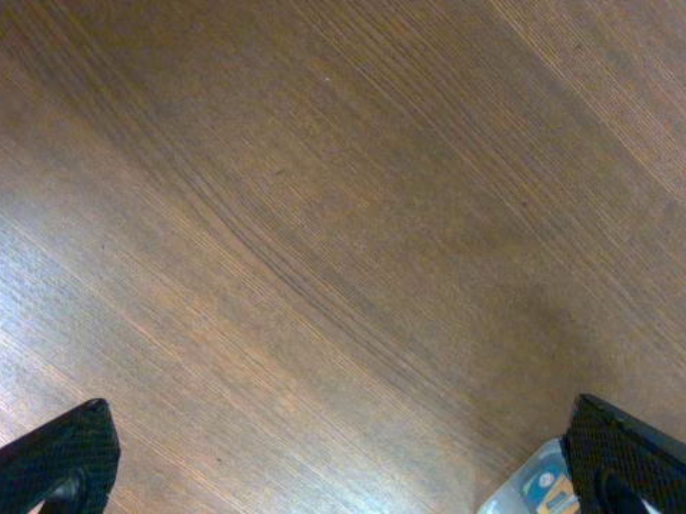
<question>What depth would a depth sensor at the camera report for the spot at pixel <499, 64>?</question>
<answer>37 centimeters.</answer>
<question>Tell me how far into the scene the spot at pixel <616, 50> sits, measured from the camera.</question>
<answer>37 centimeters.</answer>
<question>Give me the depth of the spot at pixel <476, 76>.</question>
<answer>37 centimeters.</answer>
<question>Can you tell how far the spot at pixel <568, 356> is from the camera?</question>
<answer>40 centimeters.</answer>
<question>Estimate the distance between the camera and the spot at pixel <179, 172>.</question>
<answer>36 centimeters.</answer>
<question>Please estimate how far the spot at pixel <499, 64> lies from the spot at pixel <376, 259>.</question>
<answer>18 centimeters.</answer>
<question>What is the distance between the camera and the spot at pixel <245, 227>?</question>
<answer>37 centimeters.</answer>
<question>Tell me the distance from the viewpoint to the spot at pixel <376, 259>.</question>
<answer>38 centimeters.</answer>
